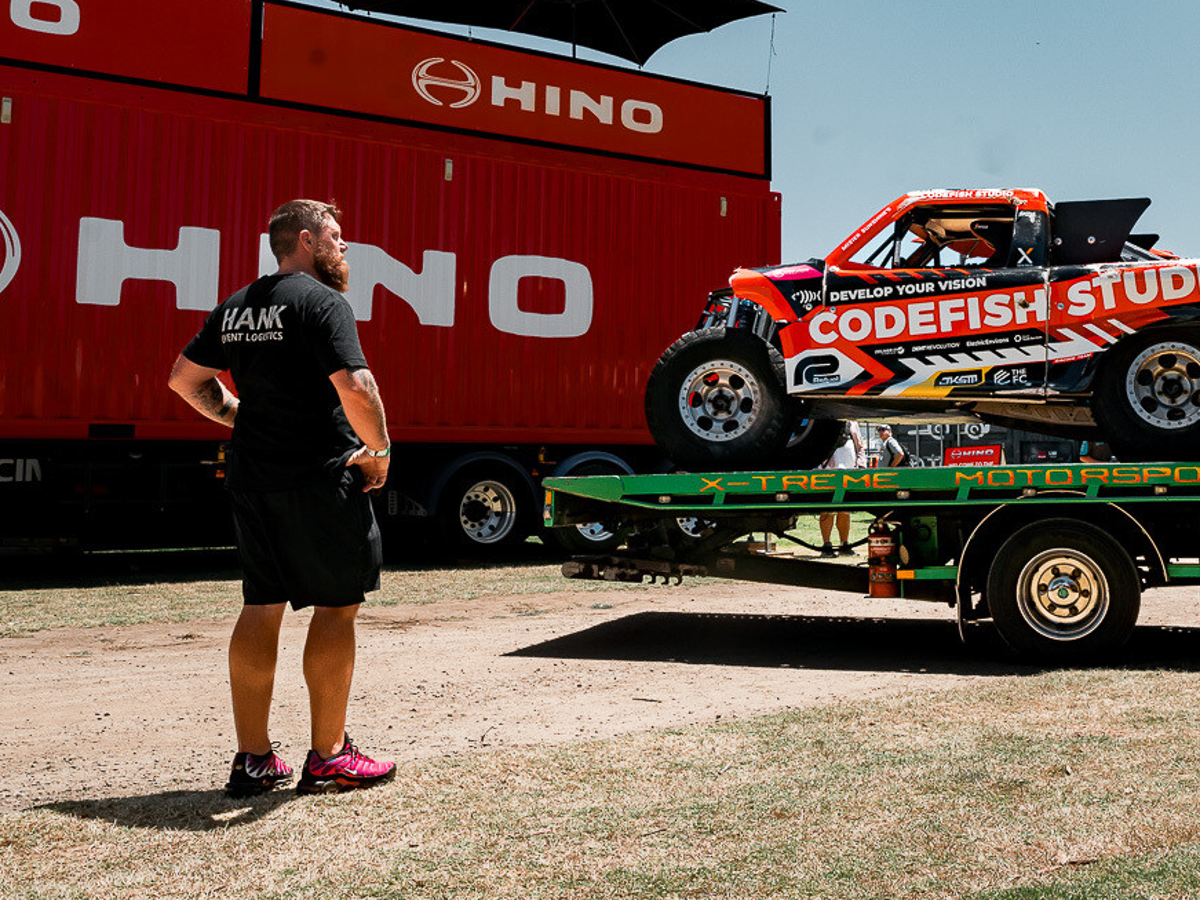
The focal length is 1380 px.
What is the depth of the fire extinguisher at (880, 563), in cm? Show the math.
Endpoints: (881, 519), (883, 598)
True size ≈ 39.9 cm
Apparent size = √((883 − 881)² + (598 − 519)²) = 79 px
Distance = focal length × true size ÷ apparent size = 1380 × 39.9 ÷ 79 = 697.0 cm
